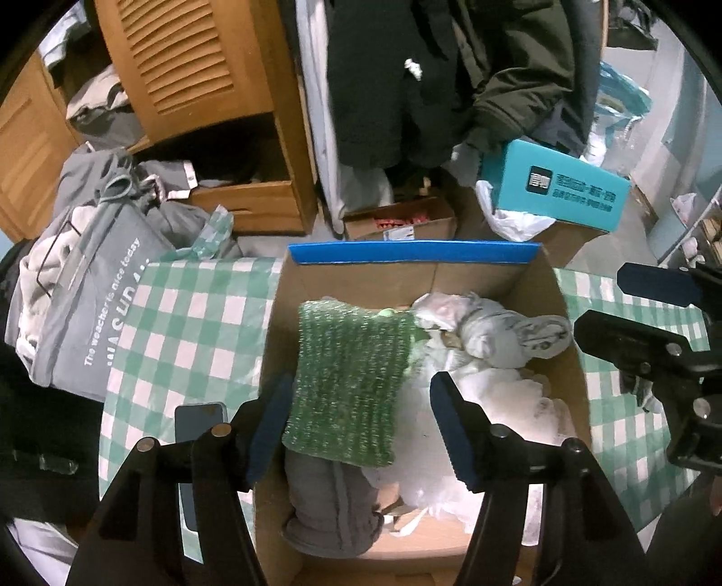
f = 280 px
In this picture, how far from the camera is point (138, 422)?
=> 25.3 centimetres
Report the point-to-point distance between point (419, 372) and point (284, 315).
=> 11.2 centimetres
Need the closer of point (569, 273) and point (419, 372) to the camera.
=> point (419, 372)
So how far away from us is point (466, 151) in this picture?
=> 47.6 centimetres
